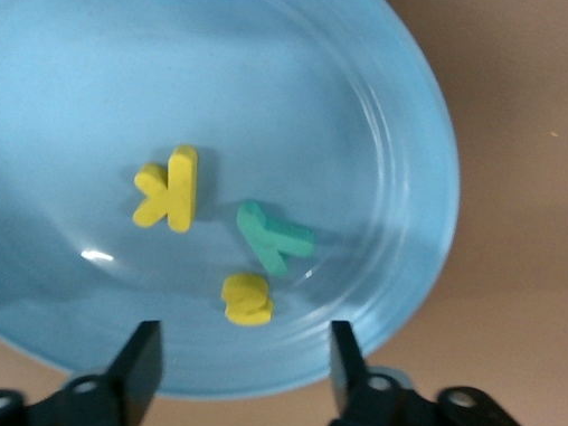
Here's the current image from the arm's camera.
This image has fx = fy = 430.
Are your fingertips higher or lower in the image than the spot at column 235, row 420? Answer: higher
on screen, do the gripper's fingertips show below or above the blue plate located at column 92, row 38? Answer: below
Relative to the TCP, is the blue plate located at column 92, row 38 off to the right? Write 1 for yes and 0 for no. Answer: 0
